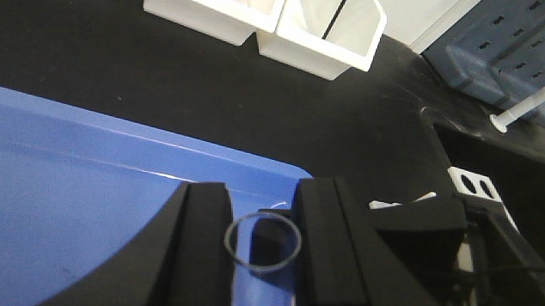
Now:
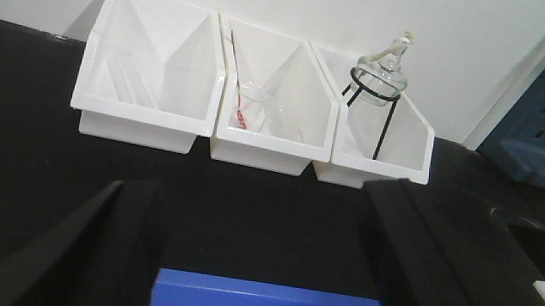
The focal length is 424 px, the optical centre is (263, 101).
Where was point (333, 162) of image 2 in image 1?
[278, 33]
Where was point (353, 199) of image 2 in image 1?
[293, 77]
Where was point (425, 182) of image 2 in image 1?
[366, 69]
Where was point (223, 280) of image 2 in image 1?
[137, 127]
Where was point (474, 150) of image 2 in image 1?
[418, 54]
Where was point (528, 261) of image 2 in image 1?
[445, 157]
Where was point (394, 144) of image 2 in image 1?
[343, 29]
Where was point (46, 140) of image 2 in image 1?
out of view
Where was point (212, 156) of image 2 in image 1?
[145, 8]
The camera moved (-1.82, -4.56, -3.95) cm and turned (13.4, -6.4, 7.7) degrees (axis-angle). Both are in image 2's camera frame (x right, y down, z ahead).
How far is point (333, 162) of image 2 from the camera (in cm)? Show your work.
In image 1: (278, 33)
Lens distortion: small
With the camera's turn undone = (278, 33) rotated by (-13.4, 6.4, -7.7) degrees = (323, 128)
Shift in y = 128 - 162 = -34 px
Pixels from centre = 128 - 101 = 27 px
Depth = (focal length × move down - pixels from centre × move ahead) / shift = (424 × (-4.56) - 27 × (-3.95)) / (-34) = (-1933.44 - (-106.65)) / (-34) = -1826.79 / (-34) = 53.7 cm
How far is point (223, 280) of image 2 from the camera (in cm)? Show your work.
In image 1: (137, 127)
Lens distortion: small
With the camera's turn undone = (137, 127) rotated by (-13.4, 6.4, -7.7) degrees = (194, 242)
Shift in y = 242 - 280 = -38 px
Pixels from centre = 242 - 101 = 141 px
Depth = (focal length × move down - pixels from centre × move ahead) / shift = (424 × (-4.56) - 141 × (-3.95)) / (-38) = (-1933.44 - (-556.95)) / (-38) = -1376.49 / (-38) = 36.2 cm
